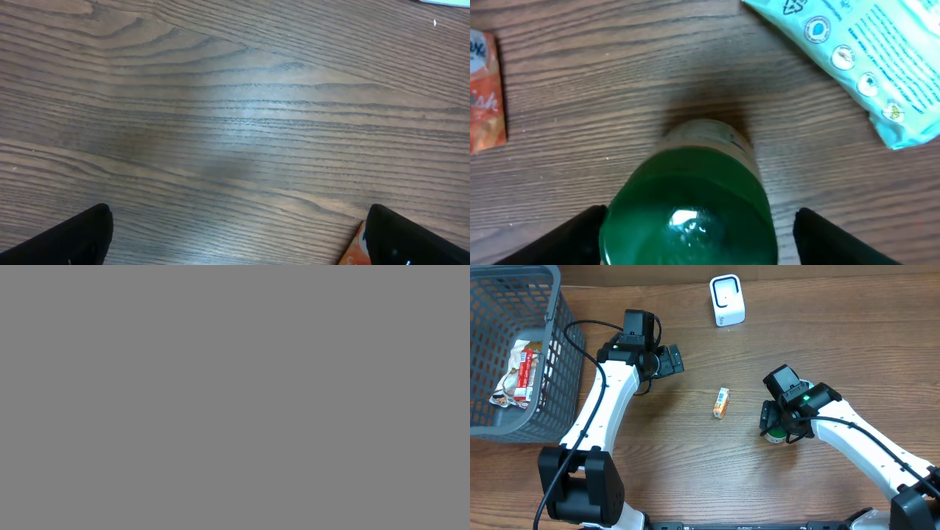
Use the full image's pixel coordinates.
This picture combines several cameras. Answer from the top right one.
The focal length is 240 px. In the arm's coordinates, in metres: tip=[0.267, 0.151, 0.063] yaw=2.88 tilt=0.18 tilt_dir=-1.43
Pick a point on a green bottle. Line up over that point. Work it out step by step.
Green bottle: at (691, 199)
Spot straight below the gripper: (710, 155)
Error right in the picture ≈ -0.001 m
Error up in the picture ≈ 0.023 m (as if seen from straight overhead; perspective puts the point's pixel below the landing spot)
Picture right, in the arm's axes = (cos(yaw), sin(yaw)) = (cos(2.88), sin(2.88)) = (-0.966, 0.259)
Picture up, in the arm's axes = (-sin(yaw), cos(yaw)) = (-0.259, -0.966)
Move = error right × picture right + error up × picture up = -0.001 × (-0.966, 0.259) + 0.023 × (-0.259, -0.966) = (-0.005, -0.022) m
Goal = tip + move = (0.267, 0.151) + (-0.005, -0.022) = (0.262, 0.129) m
Length of the move = √((-0.005)² + (-0.022)²) = 0.023 m
Lined up before the move (within 0.02 m)? 0.023 ≥ 0.02, so no
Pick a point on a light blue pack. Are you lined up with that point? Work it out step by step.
Light blue pack: at (859, 59)
Spot straight below the gripper: (710, 155)
Error right in the picture ≈ 0.074 m
Error up in the picture ≈ 0.063 m
Picture right, in the arm's axes = (cos(yaw), sin(yaw)) = (cos(2.88), sin(2.88)) = (-0.966, 0.259)
Picture up, in the arm's axes = (-sin(yaw), cos(yaw)) = (-0.259, -0.966)
Move = error right × picture right + error up × picture up = 0.074 × (-0.966, 0.259) + 0.063 × (-0.259, -0.966) = (-0.088, -0.042) m
Goal = tip + move = (0.267, 0.151) + (-0.088, -0.042) = (0.179, 0.109) m
Length of the move = √((-0.088)² + (-0.042)²) = 0.098 m
Lined up (within 0.02 m)? 0.098 ≥ 0.02, so no
